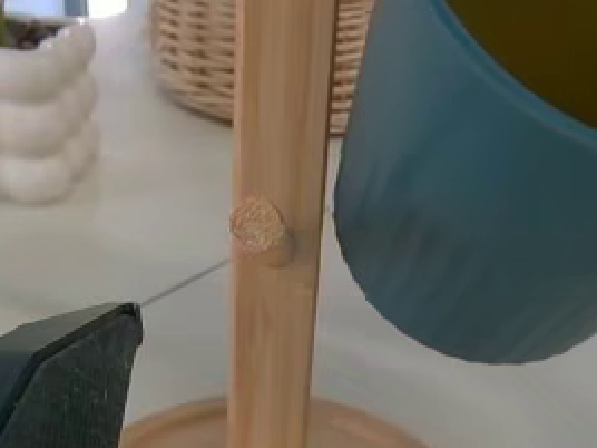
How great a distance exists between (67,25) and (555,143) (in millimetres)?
414

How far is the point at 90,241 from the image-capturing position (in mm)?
433

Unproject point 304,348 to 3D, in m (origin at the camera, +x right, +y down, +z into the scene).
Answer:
(0.002, 0.030, 0.213)

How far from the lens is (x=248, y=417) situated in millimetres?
223

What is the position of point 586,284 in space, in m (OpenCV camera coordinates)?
(0.047, 0.010, 0.140)

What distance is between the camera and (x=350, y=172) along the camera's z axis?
0.171 m

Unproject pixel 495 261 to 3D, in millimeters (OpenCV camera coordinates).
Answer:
(32, 6, 143)

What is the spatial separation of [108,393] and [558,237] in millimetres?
71

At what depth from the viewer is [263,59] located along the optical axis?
0.588ft

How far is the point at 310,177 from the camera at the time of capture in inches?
7.50

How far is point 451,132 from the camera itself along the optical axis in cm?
12.5

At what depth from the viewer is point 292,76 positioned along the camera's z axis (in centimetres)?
18.1

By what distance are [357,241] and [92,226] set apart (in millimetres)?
294

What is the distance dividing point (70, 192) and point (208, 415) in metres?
0.221

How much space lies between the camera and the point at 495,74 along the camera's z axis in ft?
0.368

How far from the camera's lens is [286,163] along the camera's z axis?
0.618 feet
